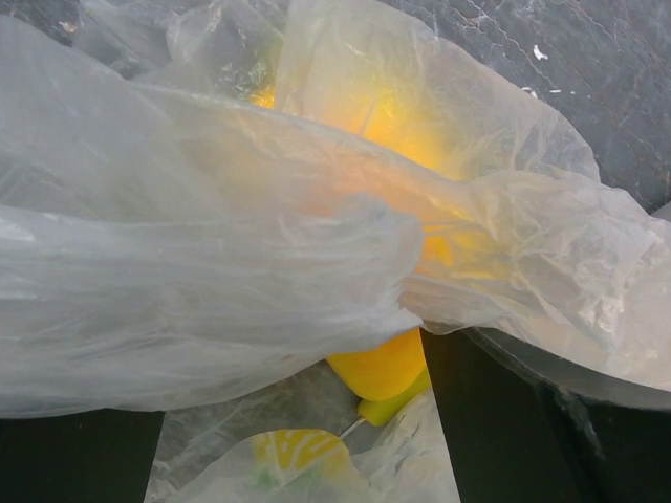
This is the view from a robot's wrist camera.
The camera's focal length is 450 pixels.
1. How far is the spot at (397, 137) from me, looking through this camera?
0.181 meters.
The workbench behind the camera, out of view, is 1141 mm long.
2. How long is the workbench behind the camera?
1141 mm
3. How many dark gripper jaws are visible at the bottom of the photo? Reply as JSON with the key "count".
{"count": 2}
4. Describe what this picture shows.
A crumpled, see-through plastic bag lies across two dark gripper jaws, with blurry yellow and orange shapes showing through it and a grey surface behind.
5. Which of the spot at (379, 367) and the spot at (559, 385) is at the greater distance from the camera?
That would be the spot at (379, 367).
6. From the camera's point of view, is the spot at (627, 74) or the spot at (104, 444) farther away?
The spot at (627, 74) is further.
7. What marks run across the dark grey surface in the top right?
thin, pale, crack-like lines
